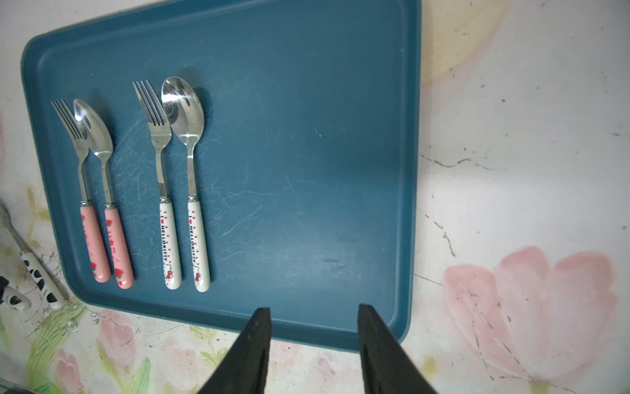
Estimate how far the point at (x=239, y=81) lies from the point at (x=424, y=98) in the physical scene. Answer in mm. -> 144 millimeters.
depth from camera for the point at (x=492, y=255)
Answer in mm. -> 160 millimeters.
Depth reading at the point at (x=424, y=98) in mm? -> 156 millimeters.
